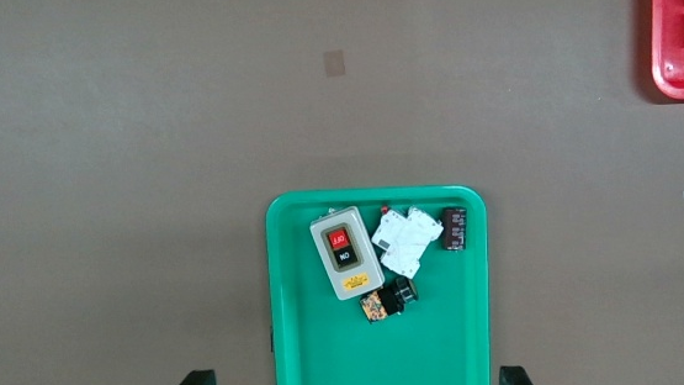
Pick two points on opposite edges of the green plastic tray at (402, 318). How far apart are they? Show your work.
True span ≈ 27.0 cm
Edge pixels: (271, 323), (489, 315)
Apparent span = √((489 - 271)² + (323 - 315)²) = 218 px
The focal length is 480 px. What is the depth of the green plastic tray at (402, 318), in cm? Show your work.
Depth = focal length × true span / apparent span = 480 × 27.0 / 218 = 59.4 cm
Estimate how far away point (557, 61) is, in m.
0.58
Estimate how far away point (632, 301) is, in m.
0.61
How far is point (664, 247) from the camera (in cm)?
60.6
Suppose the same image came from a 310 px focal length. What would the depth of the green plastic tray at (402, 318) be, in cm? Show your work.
Depth = focal length × true span / apparent span = 310 × 27.0 / 218 = 38.4 cm
